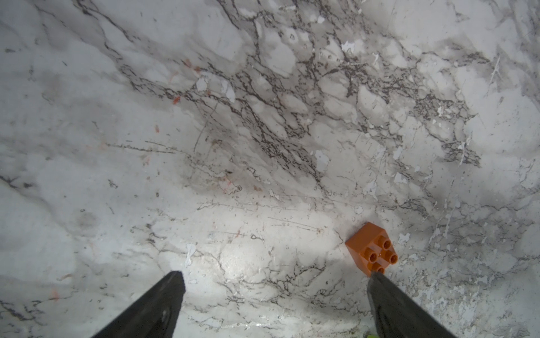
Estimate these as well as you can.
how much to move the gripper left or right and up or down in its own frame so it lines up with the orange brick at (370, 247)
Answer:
0.084 m right / 0.040 m down.
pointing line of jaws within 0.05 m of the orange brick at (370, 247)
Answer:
No.
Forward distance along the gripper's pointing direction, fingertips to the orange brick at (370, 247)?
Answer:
0.056 m.
